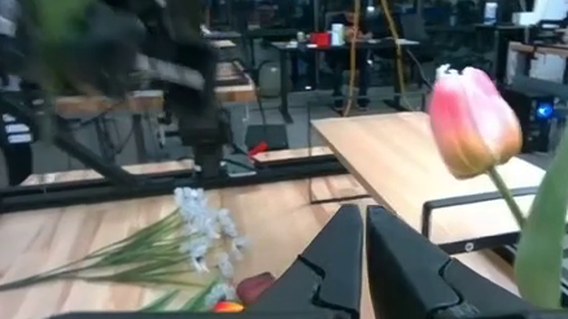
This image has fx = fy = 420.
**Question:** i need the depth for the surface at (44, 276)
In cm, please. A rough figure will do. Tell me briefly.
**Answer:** Estimated at 56 centimetres.

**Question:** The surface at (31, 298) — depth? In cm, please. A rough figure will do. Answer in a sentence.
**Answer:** The depth is 52 centimetres.

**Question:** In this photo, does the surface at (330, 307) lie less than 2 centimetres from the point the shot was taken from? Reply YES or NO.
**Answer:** NO

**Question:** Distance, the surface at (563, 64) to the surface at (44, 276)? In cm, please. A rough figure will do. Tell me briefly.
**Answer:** Looks like 391 centimetres.

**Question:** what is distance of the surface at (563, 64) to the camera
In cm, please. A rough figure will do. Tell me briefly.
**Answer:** 327 centimetres, roughly.

